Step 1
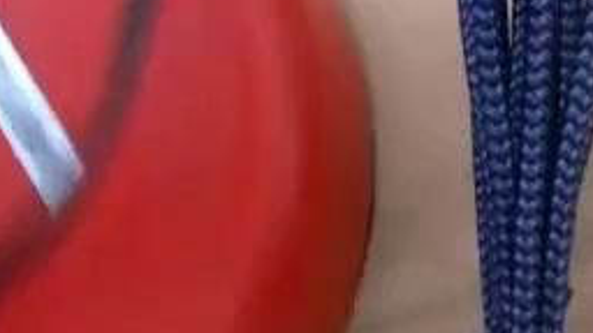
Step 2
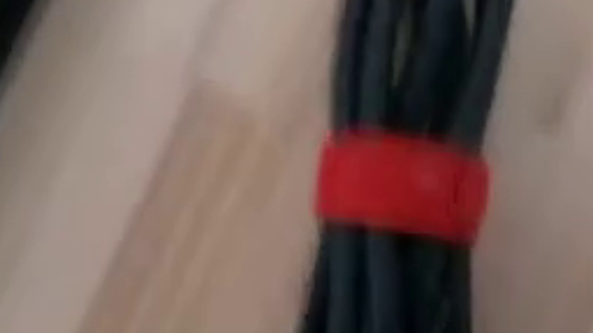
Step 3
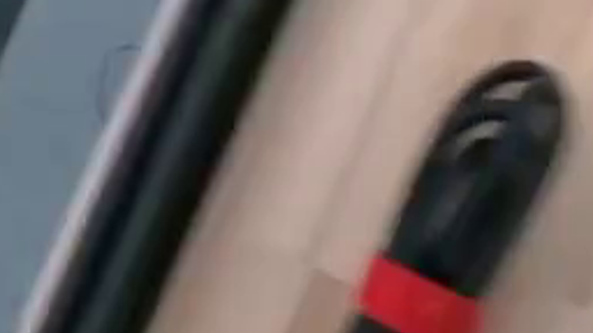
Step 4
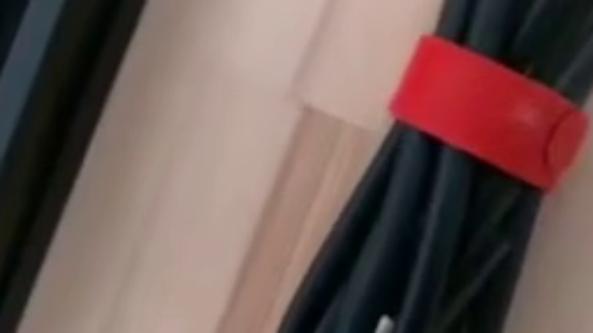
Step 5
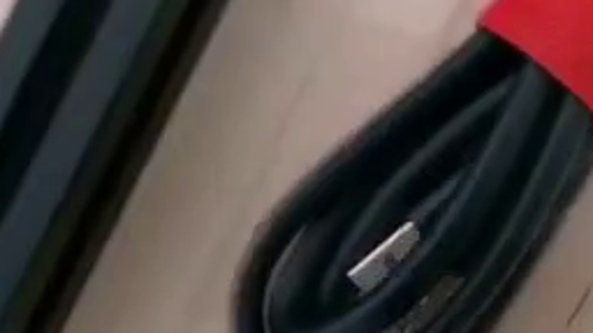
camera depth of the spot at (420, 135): 10.4 centimetres.
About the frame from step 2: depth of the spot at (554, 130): 13.1 centimetres.
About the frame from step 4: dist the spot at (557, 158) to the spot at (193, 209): 6.9 centimetres.
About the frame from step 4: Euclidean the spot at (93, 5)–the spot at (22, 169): 3.1 centimetres.
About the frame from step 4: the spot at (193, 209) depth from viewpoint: 14.3 centimetres.
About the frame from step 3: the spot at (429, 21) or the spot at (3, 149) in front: The spot at (429, 21).
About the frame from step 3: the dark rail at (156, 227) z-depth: 20.4 centimetres.
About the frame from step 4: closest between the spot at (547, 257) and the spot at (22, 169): The spot at (547, 257).
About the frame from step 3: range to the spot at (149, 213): 20.3 centimetres.
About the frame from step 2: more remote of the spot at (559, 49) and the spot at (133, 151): The spot at (133, 151).
